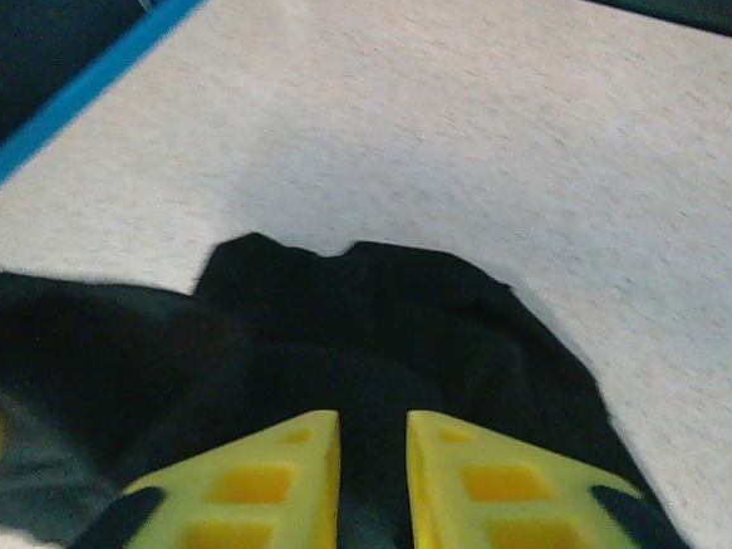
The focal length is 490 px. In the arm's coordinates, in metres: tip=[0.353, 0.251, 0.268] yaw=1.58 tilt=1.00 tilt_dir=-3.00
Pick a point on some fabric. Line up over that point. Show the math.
Fabric: pixel (446, 341)
Going straight down, the gripper lands at: (459, 506)
Error right in the picture: about 0.005 m (as if seen from straight overhead; perspective puts the point's pixel left of the landing spot)
Error up in the picture: about 0.089 m
Picture right, in the arm's axes = (cos(yaw), sin(yaw)) = (cos(1.58), sin(1.58)) = (-0.009, 1.000)
Picture up, in the arm's axes = (-sin(yaw), cos(yaw)) = (-1.000, -0.009)
Move = error right * picture right + error up * picture up = 0.005 * (-0.009, 1.000) + 0.089 * (-1.000, -0.009) = (-0.089, 0.004) m
Goal = tip + move = (0.353, 0.251) + (-0.089, 0.004) = (0.264, 0.255) m
Distance to move = sqrt((-0.089)^2 + 0.004^2) = 0.089 m
Already lined up (within 0.02 m)? 0.089 >= 0.02, so no
